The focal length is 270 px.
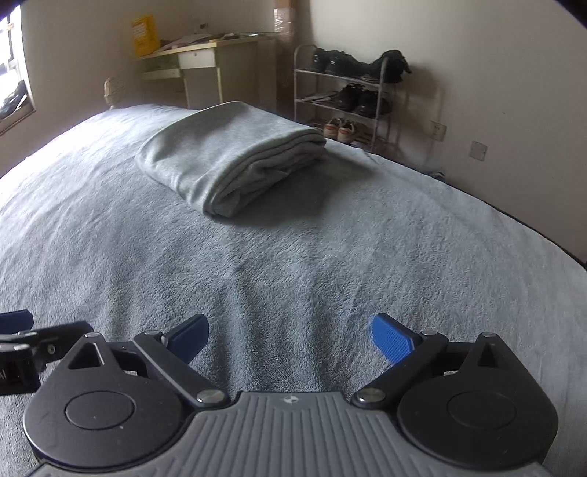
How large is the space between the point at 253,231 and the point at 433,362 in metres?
0.255

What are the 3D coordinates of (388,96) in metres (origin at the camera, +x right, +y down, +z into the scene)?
(0.432, -0.694, 1.028)

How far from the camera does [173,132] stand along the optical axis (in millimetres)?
387

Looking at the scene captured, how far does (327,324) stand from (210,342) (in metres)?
0.099

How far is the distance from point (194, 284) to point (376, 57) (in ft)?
4.291

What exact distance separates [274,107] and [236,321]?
1.451m

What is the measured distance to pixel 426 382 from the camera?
0.196 feet

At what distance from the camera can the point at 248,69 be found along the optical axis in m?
1.163

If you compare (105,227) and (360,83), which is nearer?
(105,227)

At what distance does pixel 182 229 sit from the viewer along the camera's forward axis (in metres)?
0.302

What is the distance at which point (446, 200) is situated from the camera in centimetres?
37.5

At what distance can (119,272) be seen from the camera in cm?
25.7

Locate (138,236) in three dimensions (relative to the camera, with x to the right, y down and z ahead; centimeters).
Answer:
(-18.3, -2.0, 29.4)

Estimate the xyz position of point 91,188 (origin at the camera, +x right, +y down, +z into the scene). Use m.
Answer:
(-0.353, -0.114, 0.384)

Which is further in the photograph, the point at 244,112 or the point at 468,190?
the point at 468,190

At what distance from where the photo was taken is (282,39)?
1.095 m

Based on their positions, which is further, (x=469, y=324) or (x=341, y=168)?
(x=341, y=168)

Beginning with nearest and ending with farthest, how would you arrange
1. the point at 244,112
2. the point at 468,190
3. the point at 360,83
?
1. the point at 244,112
2. the point at 360,83
3. the point at 468,190

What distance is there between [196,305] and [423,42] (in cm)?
132.4

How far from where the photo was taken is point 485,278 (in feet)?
0.850

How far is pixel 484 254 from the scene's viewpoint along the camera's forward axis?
0.943 ft

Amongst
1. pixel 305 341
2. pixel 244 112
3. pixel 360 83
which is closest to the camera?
pixel 305 341

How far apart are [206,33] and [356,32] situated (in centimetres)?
95.9
